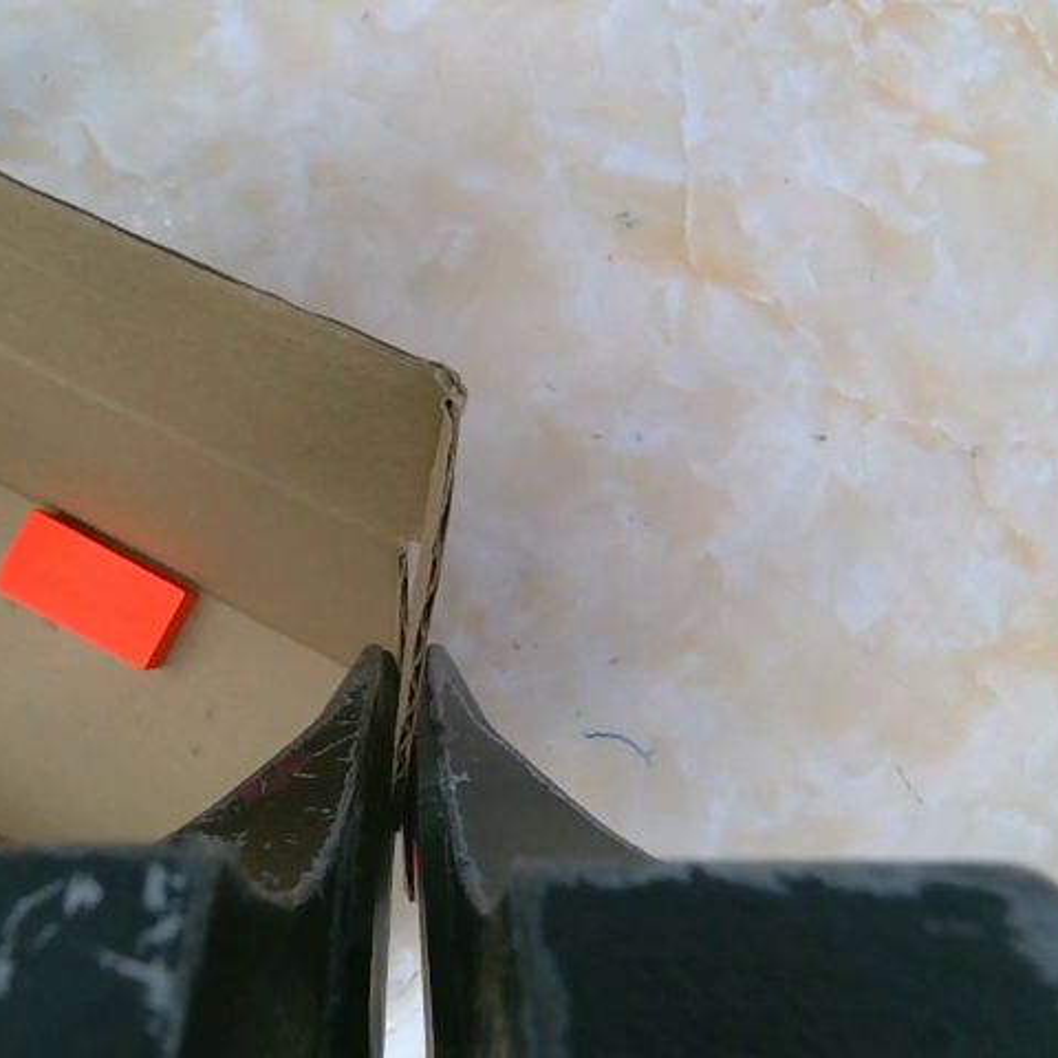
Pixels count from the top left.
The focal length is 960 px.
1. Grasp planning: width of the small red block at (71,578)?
around 2.5 centimeters
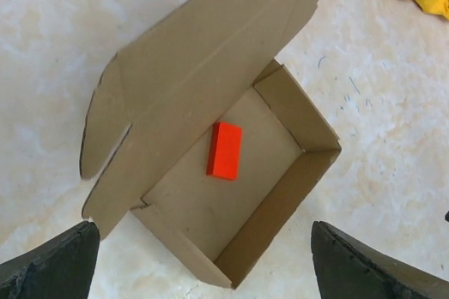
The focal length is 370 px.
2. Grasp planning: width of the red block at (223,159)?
around 2.8 centimeters
